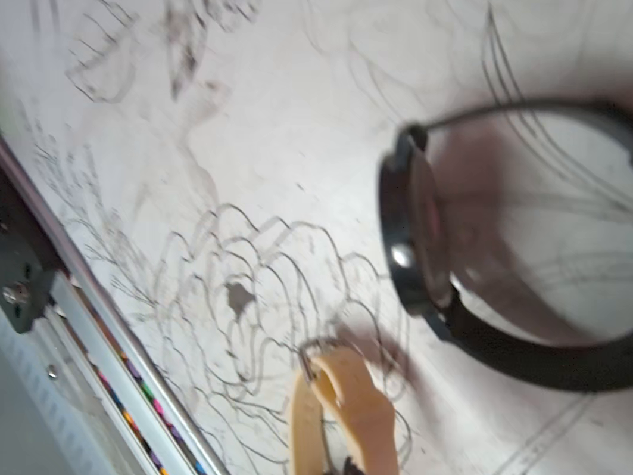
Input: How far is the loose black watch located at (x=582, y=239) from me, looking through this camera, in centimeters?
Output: 9.8 cm, roughly.
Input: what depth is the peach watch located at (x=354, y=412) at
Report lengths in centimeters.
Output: The depth is 11.6 cm.
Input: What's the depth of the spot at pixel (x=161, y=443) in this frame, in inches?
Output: I'd estimate 8.5 in.
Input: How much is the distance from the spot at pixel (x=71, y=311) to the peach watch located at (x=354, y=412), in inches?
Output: Straight line: 7.9 in.
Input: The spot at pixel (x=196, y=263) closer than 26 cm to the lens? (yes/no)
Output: Yes.
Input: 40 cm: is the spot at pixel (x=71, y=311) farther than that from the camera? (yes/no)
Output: No.
